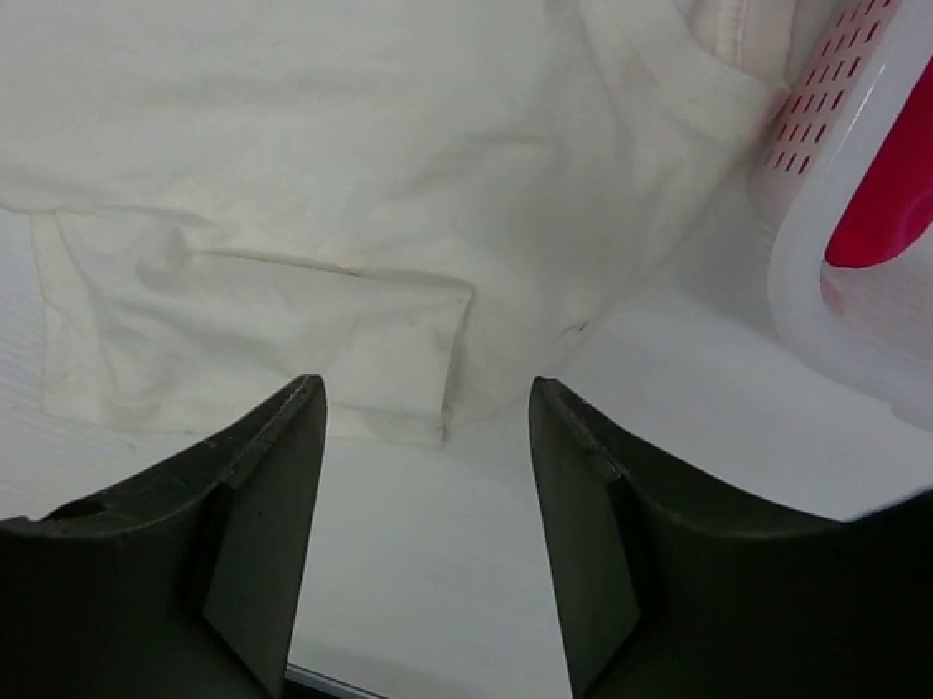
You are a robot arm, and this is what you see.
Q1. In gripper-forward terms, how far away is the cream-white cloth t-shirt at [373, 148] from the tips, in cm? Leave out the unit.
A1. 13.3

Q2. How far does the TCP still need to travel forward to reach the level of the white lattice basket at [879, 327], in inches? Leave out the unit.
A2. 1.8

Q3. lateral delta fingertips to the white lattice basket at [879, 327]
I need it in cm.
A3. right by 14.4

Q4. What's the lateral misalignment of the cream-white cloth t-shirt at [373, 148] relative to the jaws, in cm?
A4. left by 2.1

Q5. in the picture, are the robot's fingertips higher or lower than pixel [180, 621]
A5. higher

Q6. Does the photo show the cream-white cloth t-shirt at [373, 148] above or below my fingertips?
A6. above

